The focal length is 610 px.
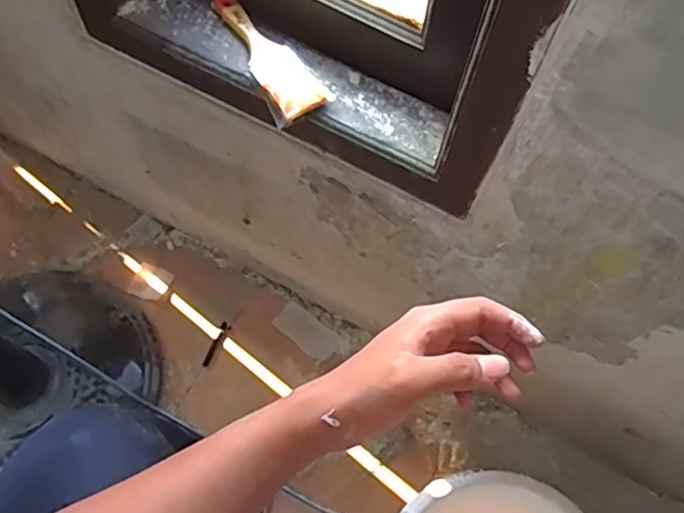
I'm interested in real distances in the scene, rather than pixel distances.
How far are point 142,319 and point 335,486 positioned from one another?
1.351 ft

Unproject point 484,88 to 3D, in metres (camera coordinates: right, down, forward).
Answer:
(0.109, -0.129, 0.460)

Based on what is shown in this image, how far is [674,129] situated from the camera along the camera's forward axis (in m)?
0.40

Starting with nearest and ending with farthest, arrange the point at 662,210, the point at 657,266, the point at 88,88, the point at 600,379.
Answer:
the point at 662,210
the point at 657,266
the point at 600,379
the point at 88,88

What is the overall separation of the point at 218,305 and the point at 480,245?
21.66 inches

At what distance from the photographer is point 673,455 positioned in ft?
3.06

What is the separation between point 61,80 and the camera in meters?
0.86

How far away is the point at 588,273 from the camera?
581mm

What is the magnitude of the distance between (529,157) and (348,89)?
0.21m

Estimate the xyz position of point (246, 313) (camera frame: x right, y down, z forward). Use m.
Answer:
(-0.163, 0.097, 1.045)

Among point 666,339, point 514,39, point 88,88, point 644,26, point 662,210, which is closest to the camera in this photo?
point 644,26

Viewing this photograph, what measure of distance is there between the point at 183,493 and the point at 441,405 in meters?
0.70

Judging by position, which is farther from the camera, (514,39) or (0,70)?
(0,70)

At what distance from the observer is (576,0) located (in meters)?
0.36

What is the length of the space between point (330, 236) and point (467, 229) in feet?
0.74

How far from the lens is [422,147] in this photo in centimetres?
59.8

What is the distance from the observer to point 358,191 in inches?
26.48

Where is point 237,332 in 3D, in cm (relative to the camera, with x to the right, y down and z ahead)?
(-17.7, 12.8, 103.5)

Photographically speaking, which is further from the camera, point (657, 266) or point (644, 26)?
point (657, 266)

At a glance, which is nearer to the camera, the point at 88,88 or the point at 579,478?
the point at 88,88

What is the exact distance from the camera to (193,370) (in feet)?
3.31

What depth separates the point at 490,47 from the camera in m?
0.42

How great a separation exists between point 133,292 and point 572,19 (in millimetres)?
874
